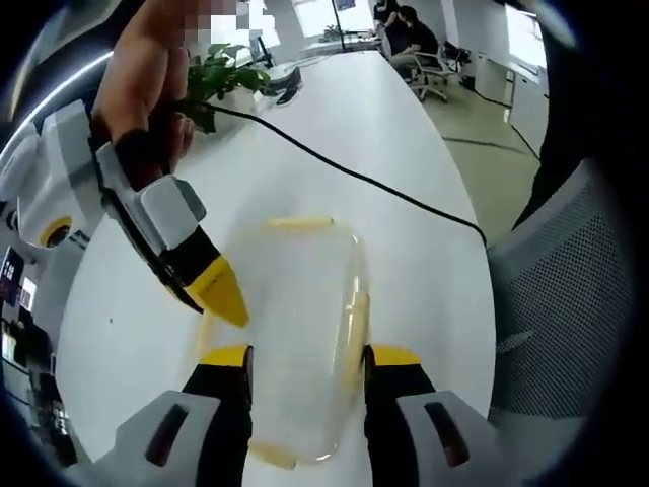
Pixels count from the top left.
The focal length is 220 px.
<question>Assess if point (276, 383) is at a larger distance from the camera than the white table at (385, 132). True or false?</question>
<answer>False.</answer>
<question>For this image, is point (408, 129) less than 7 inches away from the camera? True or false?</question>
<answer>False.</answer>
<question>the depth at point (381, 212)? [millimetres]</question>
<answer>250 millimetres.</answer>
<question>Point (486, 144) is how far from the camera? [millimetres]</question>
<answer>1399 millimetres.</answer>
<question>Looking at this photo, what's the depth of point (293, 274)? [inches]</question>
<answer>9.2 inches.</answer>
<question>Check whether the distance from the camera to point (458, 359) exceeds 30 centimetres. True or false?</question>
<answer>False.</answer>
